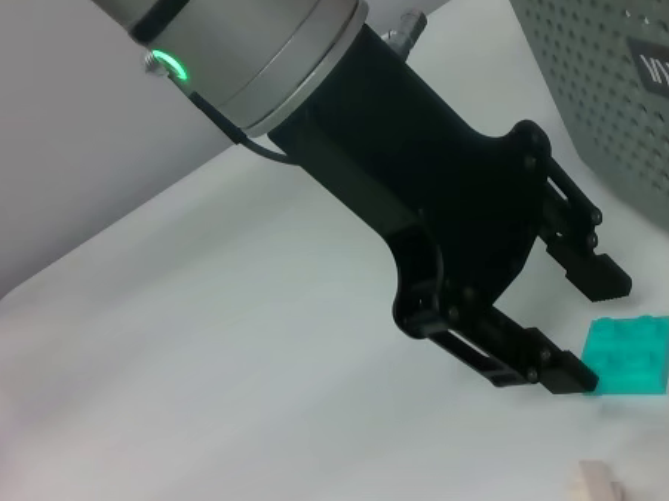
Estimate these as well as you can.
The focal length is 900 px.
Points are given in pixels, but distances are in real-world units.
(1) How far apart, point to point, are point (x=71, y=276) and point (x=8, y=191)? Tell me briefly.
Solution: The distance separating point (x=71, y=276) and point (x=8, y=191) is roughly 8.3 cm.
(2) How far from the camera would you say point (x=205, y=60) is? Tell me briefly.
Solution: Measured from the camera, point (x=205, y=60) is 26.1 cm away.
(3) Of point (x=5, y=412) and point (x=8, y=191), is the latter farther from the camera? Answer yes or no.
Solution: yes
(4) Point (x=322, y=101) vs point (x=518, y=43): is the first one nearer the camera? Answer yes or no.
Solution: yes
